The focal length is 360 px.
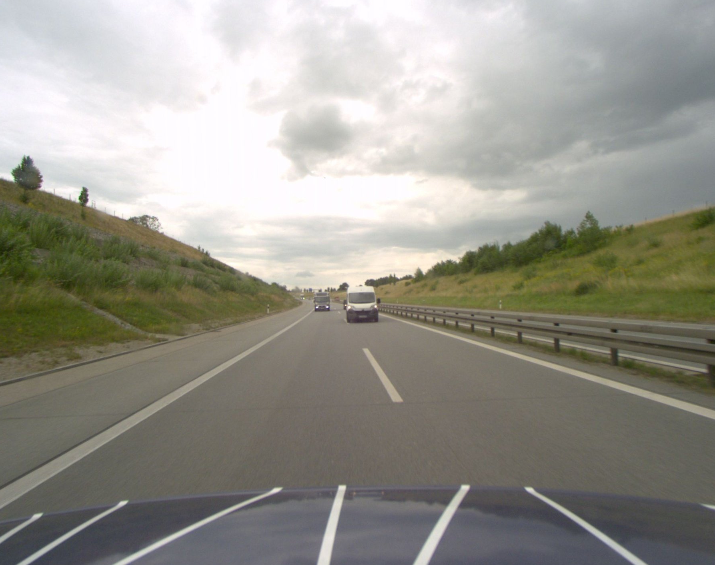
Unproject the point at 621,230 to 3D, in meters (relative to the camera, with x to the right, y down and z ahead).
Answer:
(36.61, -7.02, 52.92)

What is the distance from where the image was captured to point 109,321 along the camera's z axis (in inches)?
573

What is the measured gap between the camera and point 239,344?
46.0 feet

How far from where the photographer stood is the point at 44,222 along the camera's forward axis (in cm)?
2701

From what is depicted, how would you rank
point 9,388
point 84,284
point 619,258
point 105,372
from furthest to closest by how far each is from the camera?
point 619,258 > point 84,284 > point 105,372 > point 9,388

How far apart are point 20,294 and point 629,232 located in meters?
63.0

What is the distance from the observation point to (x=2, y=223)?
2025cm

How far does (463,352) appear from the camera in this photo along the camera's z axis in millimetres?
10671

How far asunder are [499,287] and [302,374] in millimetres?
51679

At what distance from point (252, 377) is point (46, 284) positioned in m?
14.2

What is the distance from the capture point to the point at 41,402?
6.24 m

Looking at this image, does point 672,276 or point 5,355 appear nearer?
point 5,355

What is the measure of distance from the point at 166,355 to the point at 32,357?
3.39 m

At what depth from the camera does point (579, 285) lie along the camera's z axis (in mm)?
35825

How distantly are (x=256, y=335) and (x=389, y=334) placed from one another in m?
6.57

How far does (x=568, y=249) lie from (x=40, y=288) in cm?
6628

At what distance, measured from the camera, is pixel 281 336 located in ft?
55.4

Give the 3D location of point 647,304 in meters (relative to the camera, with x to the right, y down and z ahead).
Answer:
(19.93, 1.64, 25.96)

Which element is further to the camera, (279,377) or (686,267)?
(686,267)

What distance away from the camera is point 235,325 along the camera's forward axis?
24.2 m

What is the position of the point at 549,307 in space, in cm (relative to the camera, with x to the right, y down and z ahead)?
(1838, 257, 3585)

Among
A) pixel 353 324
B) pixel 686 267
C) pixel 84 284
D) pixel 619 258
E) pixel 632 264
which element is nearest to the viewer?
pixel 84 284

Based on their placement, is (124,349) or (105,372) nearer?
(105,372)
